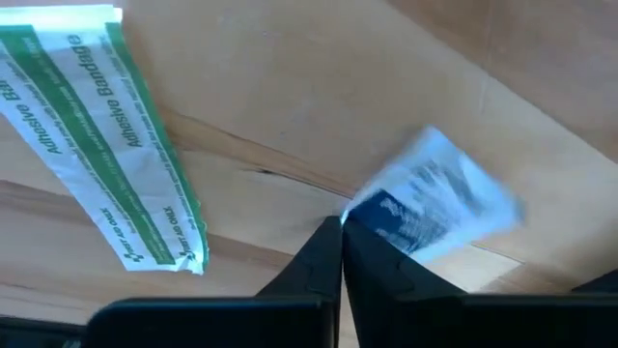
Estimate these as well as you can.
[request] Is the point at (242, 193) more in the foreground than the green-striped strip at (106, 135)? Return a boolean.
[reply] False
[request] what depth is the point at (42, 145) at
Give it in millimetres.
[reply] 84 mm.
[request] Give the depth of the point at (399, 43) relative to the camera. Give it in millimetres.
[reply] 74 mm.
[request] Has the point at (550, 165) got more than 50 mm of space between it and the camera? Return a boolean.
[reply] True
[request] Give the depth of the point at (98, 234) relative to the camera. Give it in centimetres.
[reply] 11.4 cm.
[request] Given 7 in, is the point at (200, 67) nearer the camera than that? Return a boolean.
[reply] True
